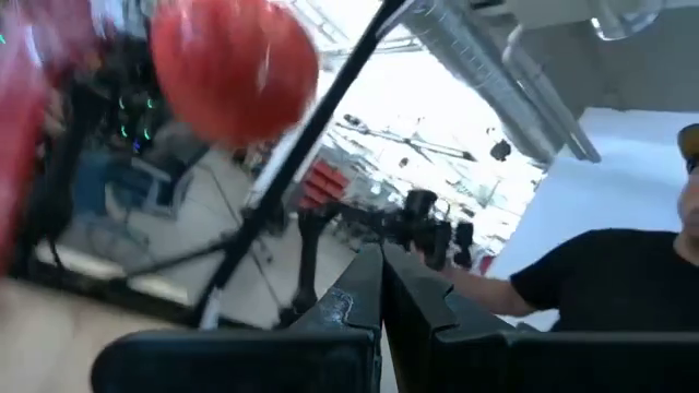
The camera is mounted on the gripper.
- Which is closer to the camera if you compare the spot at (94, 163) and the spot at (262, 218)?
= spot at (262, 218)
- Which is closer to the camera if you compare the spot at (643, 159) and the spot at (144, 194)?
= spot at (144, 194)
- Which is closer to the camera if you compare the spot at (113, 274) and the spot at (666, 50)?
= spot at (113, 274)
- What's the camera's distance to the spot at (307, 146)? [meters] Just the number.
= 0.78
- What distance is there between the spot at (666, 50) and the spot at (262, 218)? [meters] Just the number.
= 2.75
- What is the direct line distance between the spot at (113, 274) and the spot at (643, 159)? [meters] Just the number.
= 3.37
